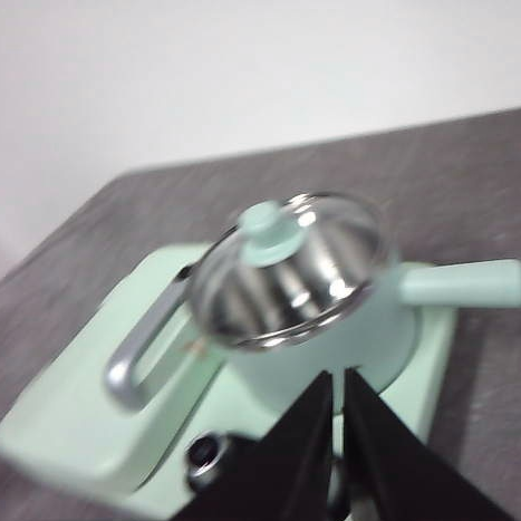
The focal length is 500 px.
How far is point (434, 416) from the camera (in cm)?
39.2
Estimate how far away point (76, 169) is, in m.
1.126
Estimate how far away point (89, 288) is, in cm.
74.1
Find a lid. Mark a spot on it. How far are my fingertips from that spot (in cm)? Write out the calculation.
Where the fingertips would meet: at (339, 387), depth ~ 12.3 cm
Lid: at (298, 261), depth ~ 34.8 cm
Ahead = object depth - fingertip depth = 34.8 - 12.3 = 22.5 cm
Right of the fingertips ~ -2.7 cm
Down from the fingertips ~ -3.3 cm
Distance = sqrt(ahead**2 + right**2 + down**2) = sqrt(22.5**2 + (-2.7)**2 + (-3.3)**2) = 22.9 cm
